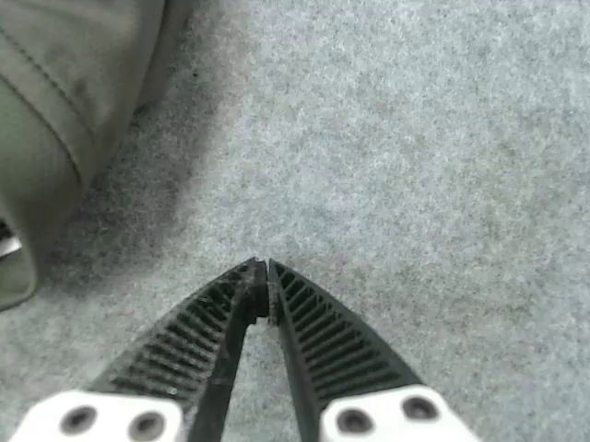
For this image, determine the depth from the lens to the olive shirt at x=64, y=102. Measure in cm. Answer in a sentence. The range from the camera to the olive shirt at x=64, y=102 is 10.2 centimetres.
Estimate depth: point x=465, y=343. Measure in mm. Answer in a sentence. Point x=465, y=343 appears at a camera distance of 141 millimetres.
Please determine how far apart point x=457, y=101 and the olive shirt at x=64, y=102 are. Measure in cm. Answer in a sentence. A straight line from point x=457, y=101 to the olive shirt at x=64, y=102 would be 12.2 centimetres long.
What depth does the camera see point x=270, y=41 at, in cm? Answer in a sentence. From the lens, point x=270, y=41 is about 14.3 centimetres away.
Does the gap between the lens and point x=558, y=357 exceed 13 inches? No.
